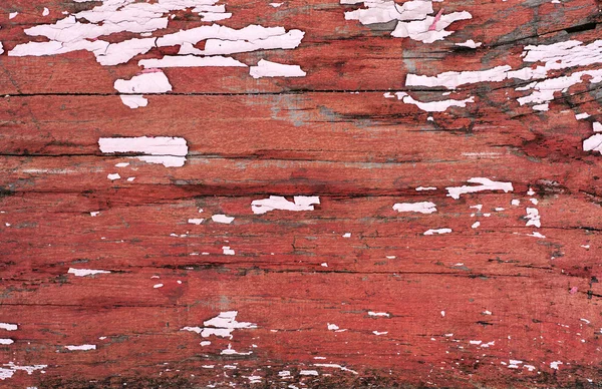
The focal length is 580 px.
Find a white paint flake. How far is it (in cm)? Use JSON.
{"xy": [190, 61], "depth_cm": 30.3}
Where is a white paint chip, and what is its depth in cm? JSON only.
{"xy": [148, 148], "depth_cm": 30.8}
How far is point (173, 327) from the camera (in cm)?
32.2
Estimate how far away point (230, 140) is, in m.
0.307
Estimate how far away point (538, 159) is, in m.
0.305
